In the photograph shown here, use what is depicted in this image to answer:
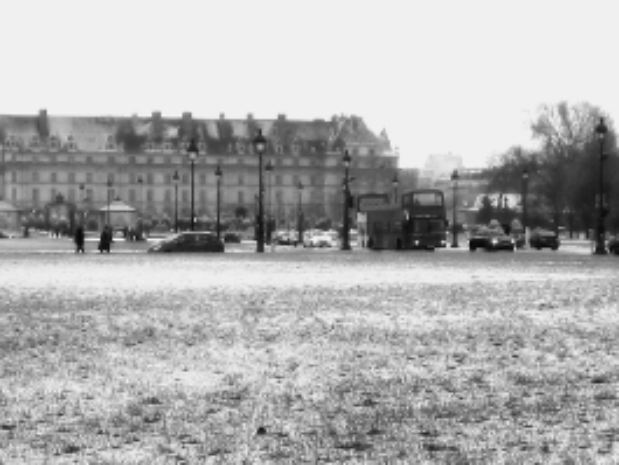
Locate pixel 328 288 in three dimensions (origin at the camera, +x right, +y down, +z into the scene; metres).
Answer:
(0.36, 1.10, 38.43)

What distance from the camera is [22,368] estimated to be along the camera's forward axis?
17.8m

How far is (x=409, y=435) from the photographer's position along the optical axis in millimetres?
12334

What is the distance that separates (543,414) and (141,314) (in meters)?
14.8

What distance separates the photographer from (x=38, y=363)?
60.3 ft

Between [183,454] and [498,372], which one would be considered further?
[498,372]

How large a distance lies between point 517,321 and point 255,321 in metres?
3.43

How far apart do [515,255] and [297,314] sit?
48.9m

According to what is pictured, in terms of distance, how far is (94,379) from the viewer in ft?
54.2

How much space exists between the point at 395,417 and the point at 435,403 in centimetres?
103

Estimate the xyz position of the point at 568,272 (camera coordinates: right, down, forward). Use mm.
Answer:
(6592, 1016, 49998)

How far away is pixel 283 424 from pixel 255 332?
10231mm

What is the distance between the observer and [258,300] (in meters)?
32.8

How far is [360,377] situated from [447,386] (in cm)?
112

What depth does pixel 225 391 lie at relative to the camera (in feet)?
50.3

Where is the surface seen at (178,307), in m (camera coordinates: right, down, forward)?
(-2.00, 1.15, 30.03)

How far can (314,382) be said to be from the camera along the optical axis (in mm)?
16147

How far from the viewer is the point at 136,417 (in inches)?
535

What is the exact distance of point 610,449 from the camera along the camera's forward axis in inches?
453
